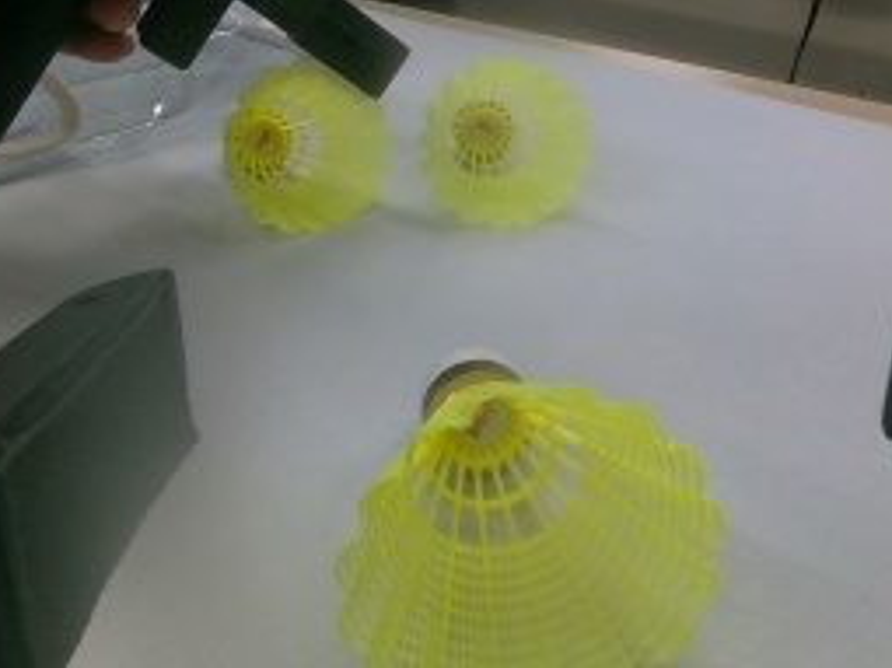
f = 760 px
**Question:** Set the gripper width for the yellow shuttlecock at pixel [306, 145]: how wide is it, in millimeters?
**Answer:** 60 millimeters

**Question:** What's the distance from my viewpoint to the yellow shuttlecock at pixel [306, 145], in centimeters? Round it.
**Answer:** 29 centimeters

